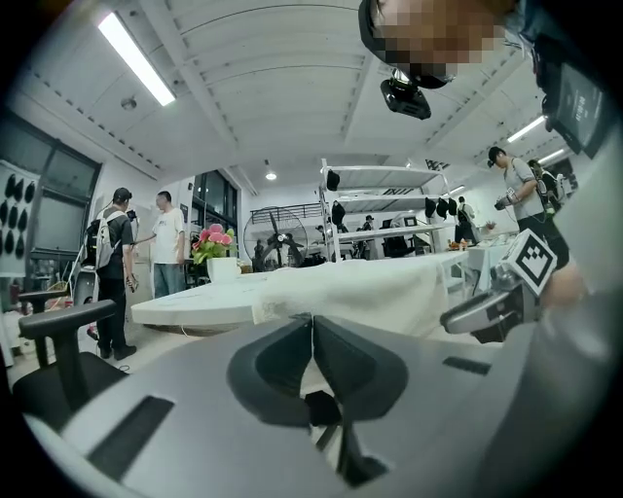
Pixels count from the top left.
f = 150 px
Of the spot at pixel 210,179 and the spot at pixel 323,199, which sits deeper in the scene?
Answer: My answer is the spot at pixel 210,179.
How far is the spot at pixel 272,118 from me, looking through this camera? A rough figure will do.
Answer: Roughly 1.8 metres from the viewpoint.
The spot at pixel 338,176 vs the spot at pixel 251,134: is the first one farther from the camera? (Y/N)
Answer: N.
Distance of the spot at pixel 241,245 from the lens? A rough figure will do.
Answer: Depth: 6.7 metres.
